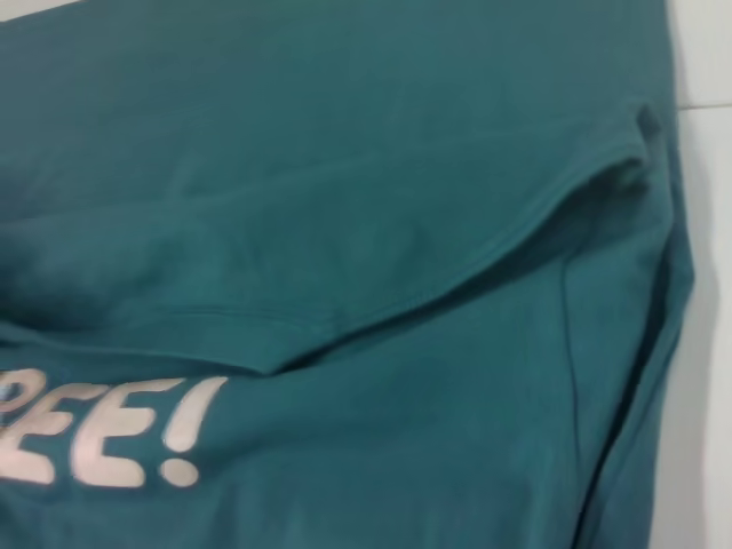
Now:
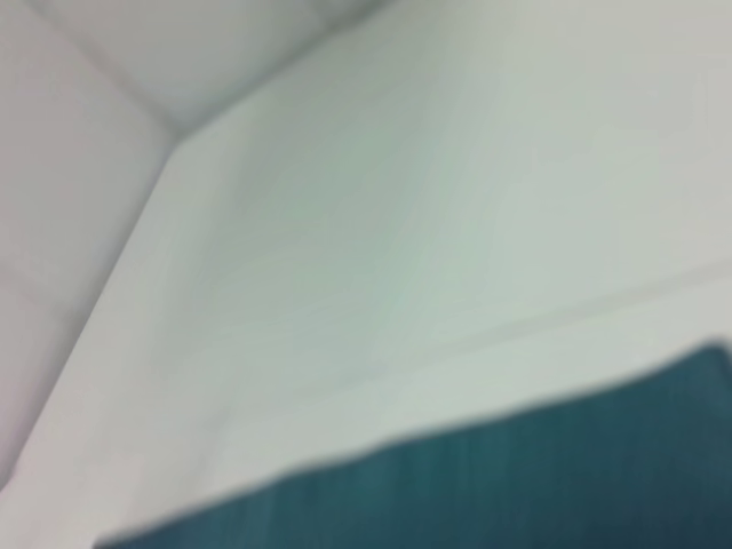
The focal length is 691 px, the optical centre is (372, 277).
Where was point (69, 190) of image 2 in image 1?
out of view
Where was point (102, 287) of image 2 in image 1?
out of view
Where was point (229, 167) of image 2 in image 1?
out of view
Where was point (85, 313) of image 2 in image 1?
out of view
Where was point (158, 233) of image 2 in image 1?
out of view
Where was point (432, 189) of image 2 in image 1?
out of view
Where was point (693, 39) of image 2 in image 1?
out of view
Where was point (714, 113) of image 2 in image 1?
out of view
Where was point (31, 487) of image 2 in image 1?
out of view
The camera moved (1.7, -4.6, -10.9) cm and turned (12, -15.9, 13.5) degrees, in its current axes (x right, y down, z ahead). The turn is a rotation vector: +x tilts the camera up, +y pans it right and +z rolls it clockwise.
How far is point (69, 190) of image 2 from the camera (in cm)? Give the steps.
Same point in image 1: out of view, so can't triangulate
Depth ≈ 101.8 cm
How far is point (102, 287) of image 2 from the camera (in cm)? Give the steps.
Same point in image 1: out of view, so can't triangulate
Depth ≈ 103.2 cm
